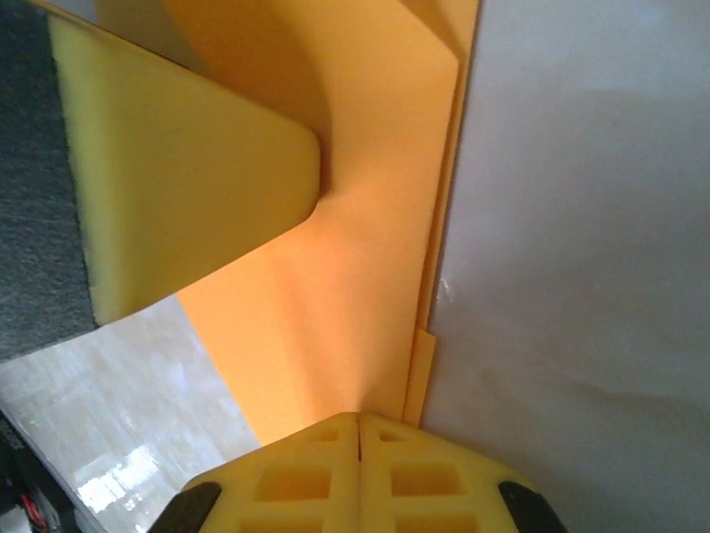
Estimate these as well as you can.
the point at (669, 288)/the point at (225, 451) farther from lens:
The point at (225, 451).
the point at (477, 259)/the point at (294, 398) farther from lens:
The point at (294, 398).
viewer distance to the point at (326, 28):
3 inches.
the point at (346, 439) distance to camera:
3 inches.
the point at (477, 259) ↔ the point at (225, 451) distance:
4 inches.
